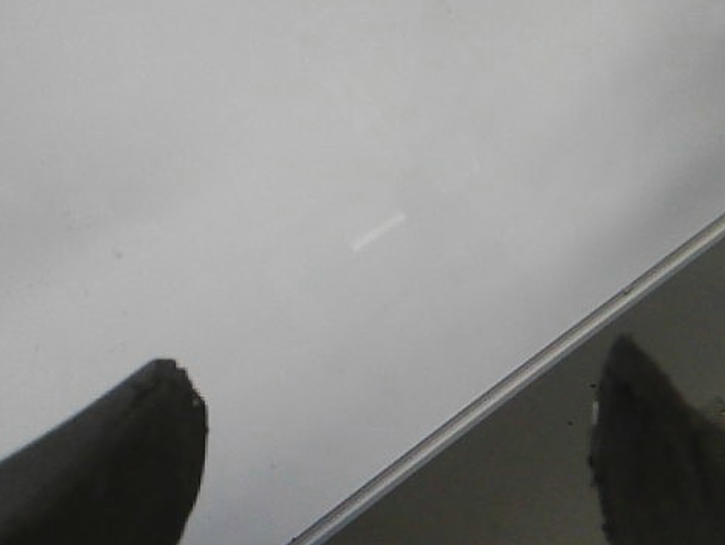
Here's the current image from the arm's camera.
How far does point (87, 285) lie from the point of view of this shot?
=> ~34.3 centimetres
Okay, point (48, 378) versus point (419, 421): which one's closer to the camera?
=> Point (48, 378)
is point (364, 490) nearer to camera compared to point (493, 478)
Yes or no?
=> Yes
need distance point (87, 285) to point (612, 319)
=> ~32.6 centimetres
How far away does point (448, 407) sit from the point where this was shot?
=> ~47.0 centimetres
